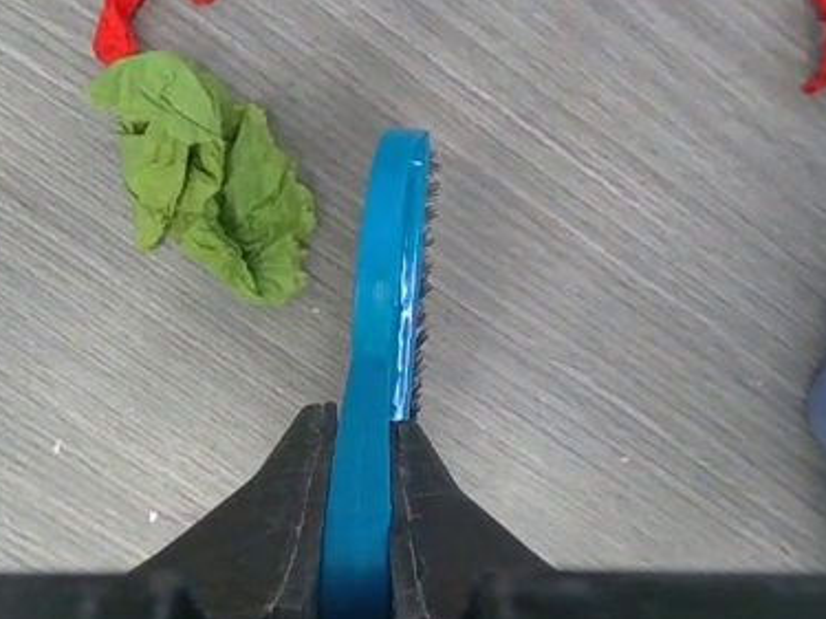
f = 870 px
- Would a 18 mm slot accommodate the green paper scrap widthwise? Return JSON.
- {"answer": false}
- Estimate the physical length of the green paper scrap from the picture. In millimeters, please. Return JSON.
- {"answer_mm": 69}
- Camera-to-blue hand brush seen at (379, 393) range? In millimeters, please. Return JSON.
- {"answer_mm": 134}
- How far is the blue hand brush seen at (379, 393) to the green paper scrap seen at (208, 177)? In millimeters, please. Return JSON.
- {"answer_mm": 118}
